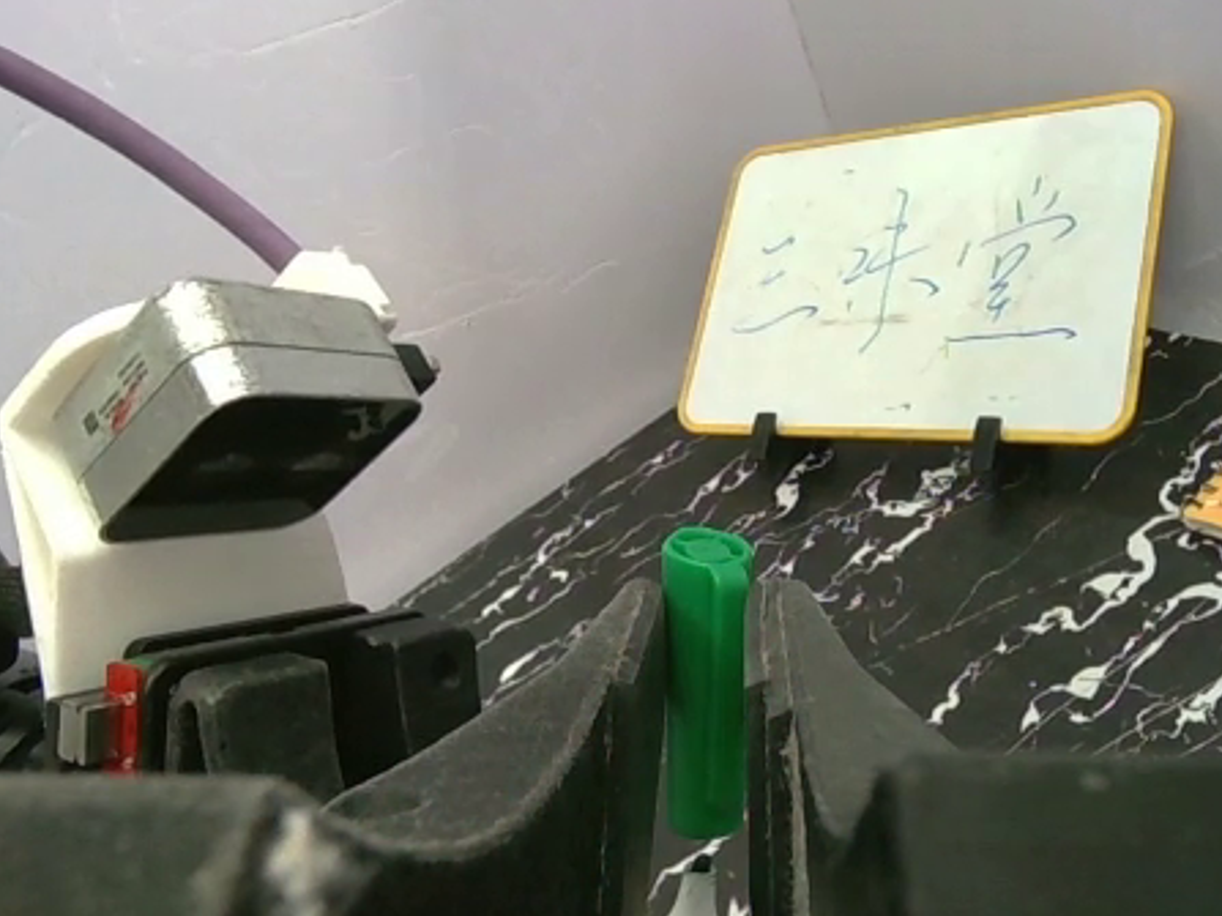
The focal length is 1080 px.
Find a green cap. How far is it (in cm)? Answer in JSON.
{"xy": [706, 564], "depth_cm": 14.2}
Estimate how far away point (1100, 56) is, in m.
0.622
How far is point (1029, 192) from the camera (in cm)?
62.4
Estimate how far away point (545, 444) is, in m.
0.780
